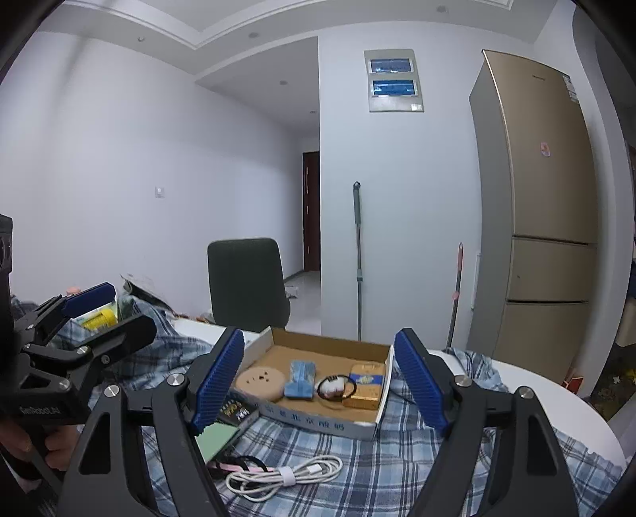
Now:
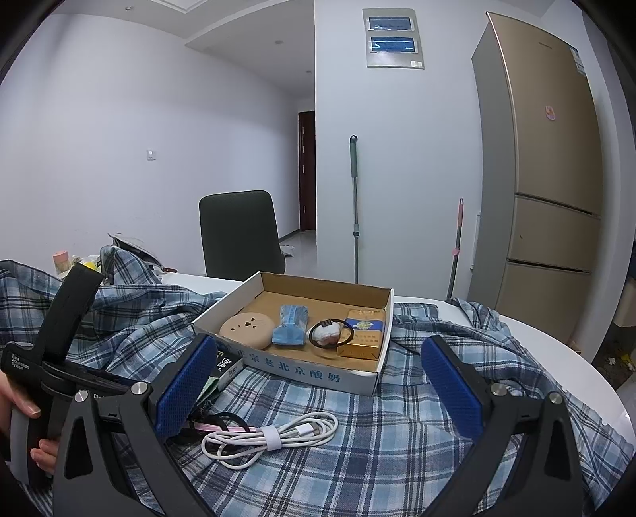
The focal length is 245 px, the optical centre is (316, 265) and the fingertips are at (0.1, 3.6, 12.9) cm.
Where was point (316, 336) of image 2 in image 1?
[323, 390]
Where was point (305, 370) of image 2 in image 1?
[314, 421]
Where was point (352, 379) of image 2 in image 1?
[355, 427]
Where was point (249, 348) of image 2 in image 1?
[264, 401]
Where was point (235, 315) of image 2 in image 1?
[249, 368]
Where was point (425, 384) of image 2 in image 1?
[419, 430]
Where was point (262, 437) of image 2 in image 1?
[279, 475]
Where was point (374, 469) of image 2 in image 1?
[372, 500]
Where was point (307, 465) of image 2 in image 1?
[316, 497]
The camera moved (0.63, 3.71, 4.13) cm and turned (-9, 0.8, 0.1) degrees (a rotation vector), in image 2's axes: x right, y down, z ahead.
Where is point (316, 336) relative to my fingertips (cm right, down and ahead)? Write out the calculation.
Match in image 1: (323, 390)
Lens distortion: small
With the camera's turn undone = (323, 390) rotated by (9, -0.8, -0.1) degrees = (319, 345)
Shift in y = 345 - 336 = 9 px, too small to triangulate
Estimated depth: about 31.1 cm
Right of the camera: about 0.0 cm
Down from the camera: about 9.3 cm
Offset = (right, down, depth) - fingertips = (0.0, 9.3, 31.1) - (0.1, 3.6, 12.9) = (-0.1, 5.7, 18.2) cm
Would closing now pinch that exact spot? no
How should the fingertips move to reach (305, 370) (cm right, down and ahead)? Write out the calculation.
Match in image 1: (314, 421)
Lens distortion: too large to triangulate
Estimated depth: about 24.2 cm
Right of the camera: about -1.2 cm
Down from the camera: about 11.1 cm
Offset = (right, down, depth) - fingertips = (-1.2, 11.1, 24.2) - (0.1, 3.6, 12.9) = (-1.3, 7.5, 11.3) cm
Would closing now pinch that exact spot? no
